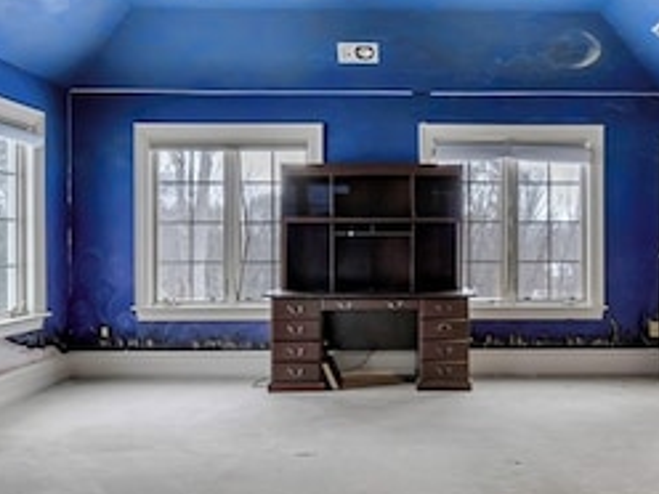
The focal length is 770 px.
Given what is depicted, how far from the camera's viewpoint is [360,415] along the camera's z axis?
5244 mm

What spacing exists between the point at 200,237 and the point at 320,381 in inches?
72.7

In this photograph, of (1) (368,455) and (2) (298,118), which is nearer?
(1) (368,455)

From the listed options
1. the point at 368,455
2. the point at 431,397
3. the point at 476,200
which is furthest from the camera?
the point at 476,200

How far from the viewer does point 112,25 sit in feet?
21.0

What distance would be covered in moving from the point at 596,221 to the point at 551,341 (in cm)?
115

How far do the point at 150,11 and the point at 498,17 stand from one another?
109 inches

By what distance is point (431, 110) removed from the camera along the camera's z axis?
683 centimetres

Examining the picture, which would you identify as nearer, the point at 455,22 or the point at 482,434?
the point at 482,434

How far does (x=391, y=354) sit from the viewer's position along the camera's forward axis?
671cm

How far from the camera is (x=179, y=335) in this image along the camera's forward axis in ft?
23.0

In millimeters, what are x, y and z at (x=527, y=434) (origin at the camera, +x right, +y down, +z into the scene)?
(1231, 1155, 4562)

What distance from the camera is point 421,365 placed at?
618 centimetres

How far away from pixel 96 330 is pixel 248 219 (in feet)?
5.45

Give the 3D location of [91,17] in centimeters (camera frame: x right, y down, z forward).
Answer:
(-176, -173, 609)

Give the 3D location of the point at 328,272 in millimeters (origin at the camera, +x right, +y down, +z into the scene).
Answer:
(23, 237, 6949)

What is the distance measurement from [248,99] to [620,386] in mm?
4076

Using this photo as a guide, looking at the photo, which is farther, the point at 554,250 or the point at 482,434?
the point at 554,250

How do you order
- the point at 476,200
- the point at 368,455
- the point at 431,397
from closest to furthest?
the point at 368,455 < the point at 431,397 < the point at 476,200

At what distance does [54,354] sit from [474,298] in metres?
3.67

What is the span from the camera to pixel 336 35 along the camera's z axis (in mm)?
6301

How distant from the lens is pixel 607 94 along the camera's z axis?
21.8ft

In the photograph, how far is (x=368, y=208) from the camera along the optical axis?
269 inches
